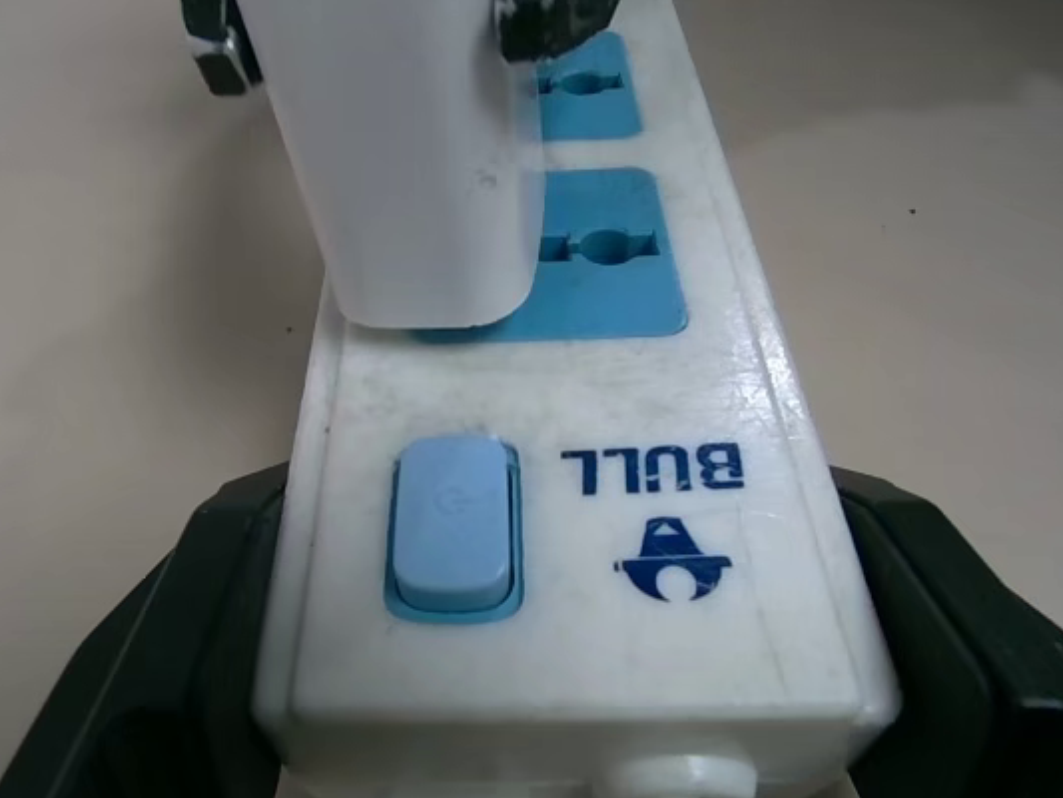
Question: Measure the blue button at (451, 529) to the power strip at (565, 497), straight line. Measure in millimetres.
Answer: 13 mm

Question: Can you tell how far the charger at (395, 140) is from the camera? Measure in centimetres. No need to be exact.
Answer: 7 cm

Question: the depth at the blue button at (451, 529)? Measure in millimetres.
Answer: 73 mm

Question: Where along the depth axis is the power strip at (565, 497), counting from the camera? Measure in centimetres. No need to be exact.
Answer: 8 cm

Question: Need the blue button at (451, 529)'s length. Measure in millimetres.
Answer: 18 mm

